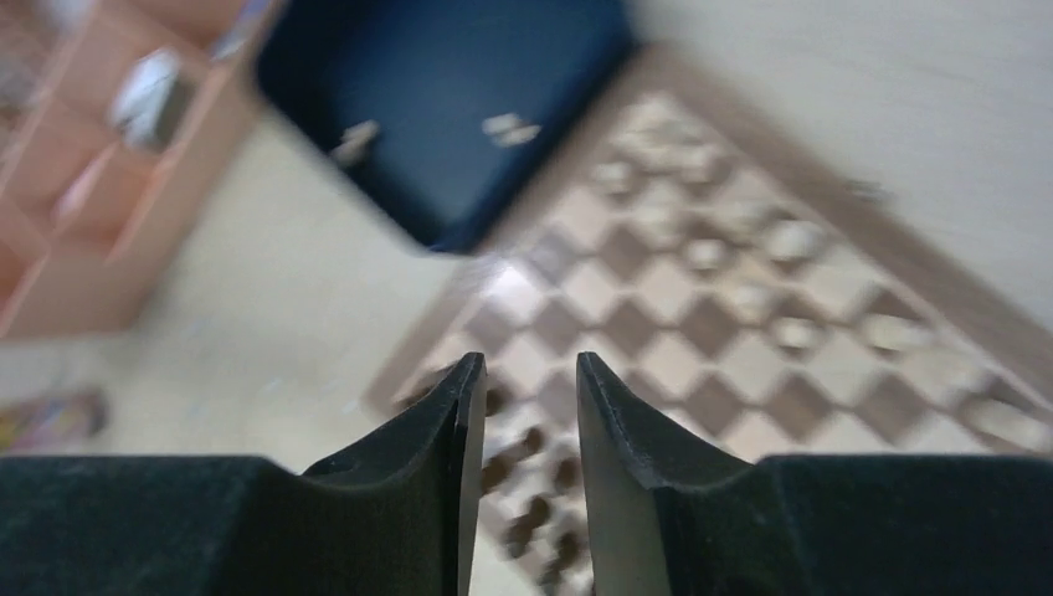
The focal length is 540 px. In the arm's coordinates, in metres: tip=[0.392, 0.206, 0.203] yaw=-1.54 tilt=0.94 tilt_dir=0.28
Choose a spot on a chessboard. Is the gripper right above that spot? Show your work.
Chessboard: at (678, 272)
Going straight down, the gripper lands at: (624, 335)
Gap right in the image ≈ 0.030 m
Gap up in the image ≈ 0.035 m
Image right, in the arm's axes = (cos(yaw), sin(yaw)) = (cos(-1.54), sin(-1.54)) = (0.031, -1.000)
Image up, in the arm's axes = (-sin(yaw), cos(yaw)) = (1.000, 0.031)
Move = gap right × image right + gap up × image up = 0.030 × (0.031, -1.000) + 0.035 × (1.000, 0.031) = (0.036, -0.029) m
Goal = tip + move = (0.392, 0.206) + (0.036, -0.029) = (0.428, 0.177) m
Length of the move = √(0.036² + (-0.029)²) = 0.046 m
Lined up (within 0.02 m)? 0.046 ≥ 0.02, so no
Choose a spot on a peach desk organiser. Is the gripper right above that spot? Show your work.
Peach desk organiser: at (99, 199)
Going straight down, the gripper lands at: (624, 335)
Gap right in the image ≈ -0.373 m
Gap up in the image ≈ 0.094 m
Image right, in the arm's axes = (cos(yaw), sin(yaw)) = (cos(-1.54), sin(-1.54)) = (0.031, -1.000)
Image up, in the arm's axes = (-sin(yaw), cos(yaw)) = (1.000, 0.031)
Move = gap right × image right + gap up × image up = -0.373 × (0.031, -1.000) + 0.094 × (1.000, 0.031) = (0.082, 0.376) m
Goal = tip + move = (0.392, 0.206) + (0.082, 0.376) = (0.474, 0.582) m
Length of the move = √(0.082² + 0.376²) = 0.385 m
Lined up (within 0.02 m)? 0.385 ≥ 0.02, so no
